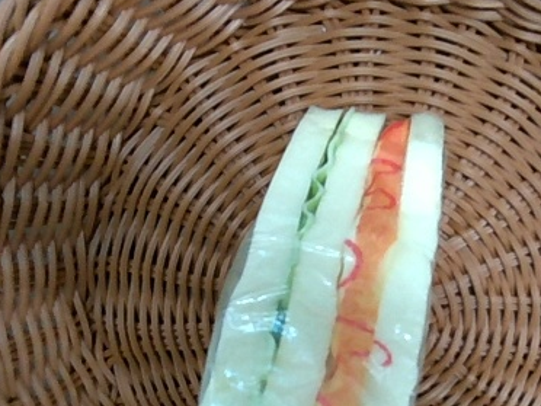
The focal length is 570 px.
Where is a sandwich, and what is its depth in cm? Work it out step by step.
Pixel: (319, 364)
Endpoints: (210, 352), (416, 388)
Size in the image = √((416 − 210)² + (388 − 352)²) = 209 px
Actual size ≈ 5.3 cm
Distance from the camera = focal length × actual size / size in the image = 570 × 5.3 / 209 = 14.5 cm
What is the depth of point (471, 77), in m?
0.198
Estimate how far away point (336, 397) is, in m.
0.139
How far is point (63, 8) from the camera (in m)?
0.158
